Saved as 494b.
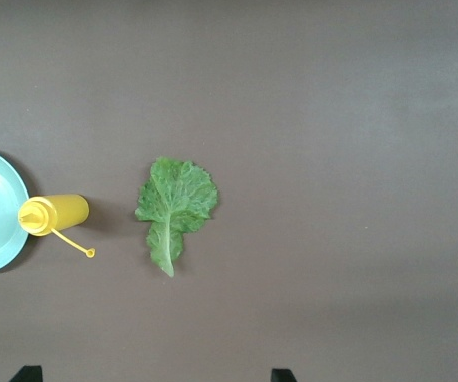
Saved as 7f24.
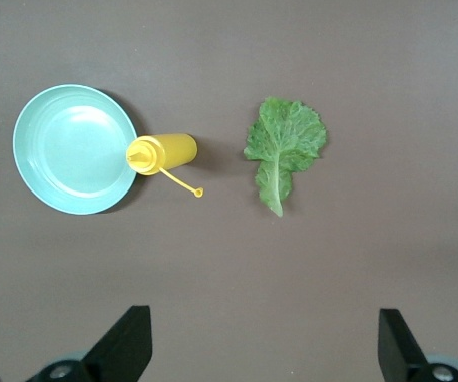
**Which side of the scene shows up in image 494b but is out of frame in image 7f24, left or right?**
right

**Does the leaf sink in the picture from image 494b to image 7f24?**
no

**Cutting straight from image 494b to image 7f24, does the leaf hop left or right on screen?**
right

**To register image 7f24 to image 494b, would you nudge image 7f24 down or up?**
down

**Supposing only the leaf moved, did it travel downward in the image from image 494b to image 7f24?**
no

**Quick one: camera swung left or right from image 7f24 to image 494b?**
right

